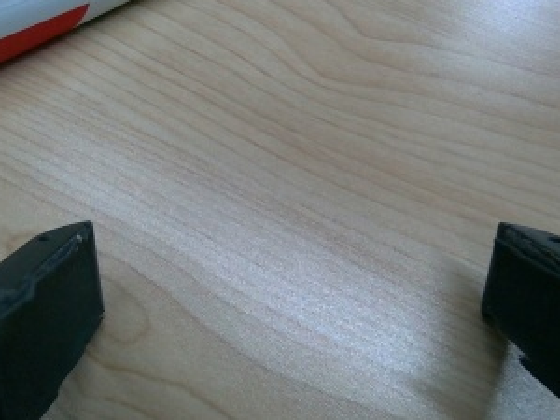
Input: Which of the two, point x=288, y=183 or point x=364, y=394, is further from the camera?
Output: Point x=288, y=183.
Input: Point x=53, y=305 further away than point x=518, y=213?
Output: Nope.
Input: Checking: how far is point x=170, y=400 from my camera right now? A rough figure will do.
Output: 9 cm.
